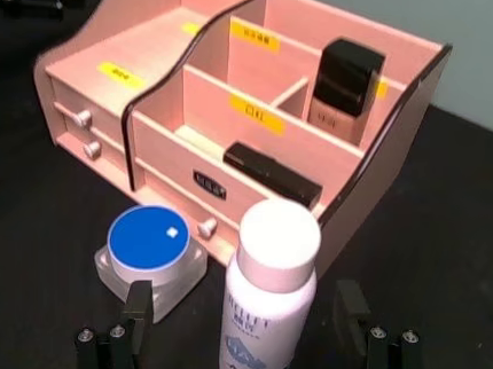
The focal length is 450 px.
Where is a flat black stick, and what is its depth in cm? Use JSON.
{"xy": [271, 173], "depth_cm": 33.2}
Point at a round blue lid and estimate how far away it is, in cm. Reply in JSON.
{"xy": [149, 246], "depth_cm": 29.0}
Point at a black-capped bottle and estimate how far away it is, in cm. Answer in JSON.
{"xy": [346, 84], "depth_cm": 30.5}
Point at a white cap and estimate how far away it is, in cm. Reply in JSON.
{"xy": [280, 235], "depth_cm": 19.6}
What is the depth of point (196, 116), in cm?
38.0
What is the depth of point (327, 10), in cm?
37.8
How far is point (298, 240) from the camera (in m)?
0.195
